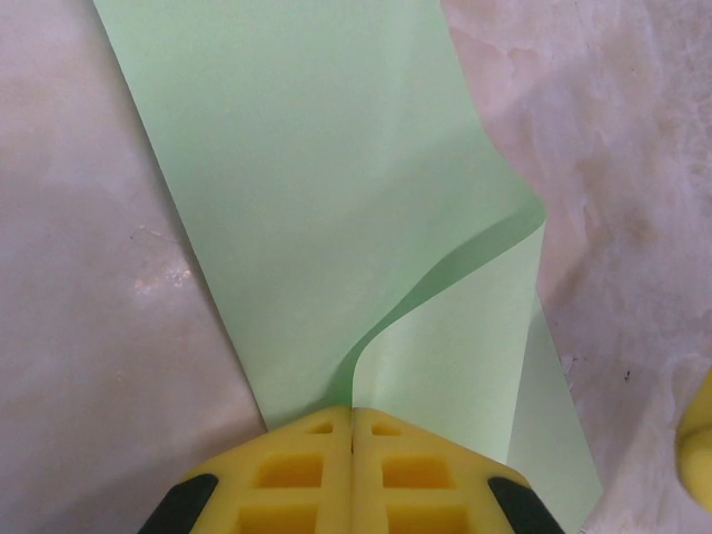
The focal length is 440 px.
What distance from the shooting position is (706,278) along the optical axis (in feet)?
0.760

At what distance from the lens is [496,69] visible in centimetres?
14.5

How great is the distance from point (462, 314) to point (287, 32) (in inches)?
3.16

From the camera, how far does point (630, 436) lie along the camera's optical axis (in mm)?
169

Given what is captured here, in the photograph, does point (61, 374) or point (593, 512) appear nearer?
point (61, 374)

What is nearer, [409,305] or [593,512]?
[409,305]

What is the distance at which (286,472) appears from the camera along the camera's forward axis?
0.239ft

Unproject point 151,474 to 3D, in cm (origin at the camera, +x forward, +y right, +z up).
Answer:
(7.5, -3.4, -3.5)

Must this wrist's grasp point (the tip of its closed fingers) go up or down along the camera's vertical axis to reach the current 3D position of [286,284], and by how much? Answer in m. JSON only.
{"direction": "up", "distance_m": 0.031}

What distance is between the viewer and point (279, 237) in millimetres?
93

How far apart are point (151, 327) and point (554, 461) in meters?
0.129

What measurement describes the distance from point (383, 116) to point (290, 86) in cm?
2.6

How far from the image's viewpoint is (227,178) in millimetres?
89

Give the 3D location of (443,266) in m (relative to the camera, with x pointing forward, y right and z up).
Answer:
(0.117, 0.025, 0.001)

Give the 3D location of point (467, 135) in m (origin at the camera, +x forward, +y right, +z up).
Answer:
(0.132, 0.036, 0.041)

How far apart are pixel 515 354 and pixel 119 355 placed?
9.9 cm

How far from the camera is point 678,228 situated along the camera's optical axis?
21.8cm

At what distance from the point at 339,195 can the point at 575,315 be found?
0.343 feet

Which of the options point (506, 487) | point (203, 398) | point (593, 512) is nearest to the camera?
point (506, 487)

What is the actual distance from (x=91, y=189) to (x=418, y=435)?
7.1 cm

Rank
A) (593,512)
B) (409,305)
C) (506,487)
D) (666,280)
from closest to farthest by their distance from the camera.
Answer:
(506,487)
(409,305)
(593,512)
(666,280)

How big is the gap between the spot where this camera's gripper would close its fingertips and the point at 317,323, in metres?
0.024

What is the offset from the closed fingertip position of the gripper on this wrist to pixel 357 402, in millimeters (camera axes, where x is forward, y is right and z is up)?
(0, 1, 6)

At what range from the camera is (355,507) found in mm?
57

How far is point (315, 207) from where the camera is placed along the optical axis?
0.322 ft

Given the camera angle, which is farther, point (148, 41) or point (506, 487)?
point (148, 41)

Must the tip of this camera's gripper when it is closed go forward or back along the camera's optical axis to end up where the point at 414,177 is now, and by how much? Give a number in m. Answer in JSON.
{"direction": "forward", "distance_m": 0.023}
